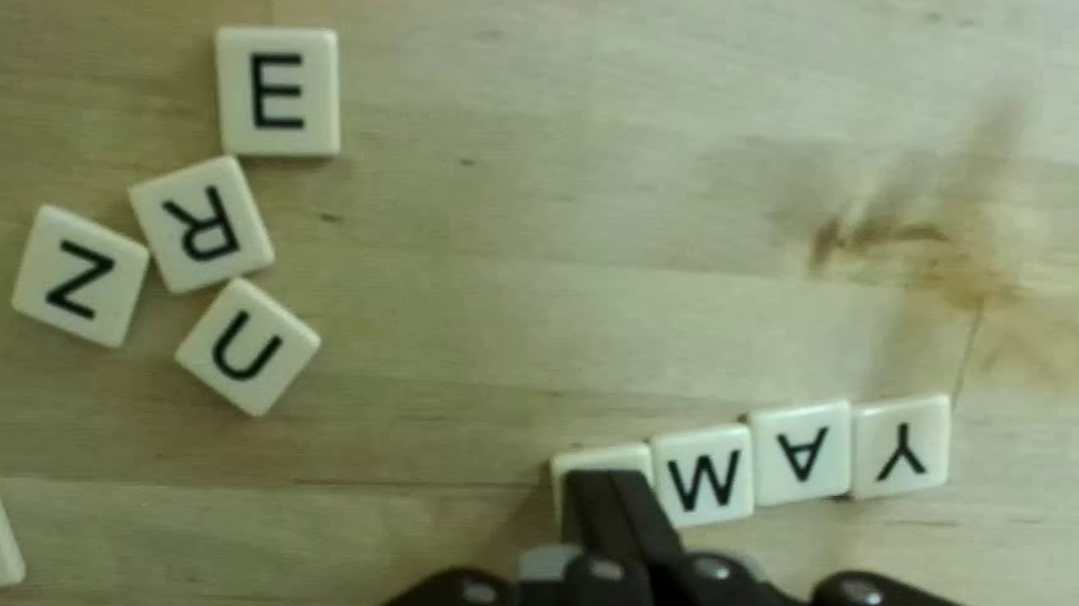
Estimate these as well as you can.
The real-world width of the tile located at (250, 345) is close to eighteen millimetres.
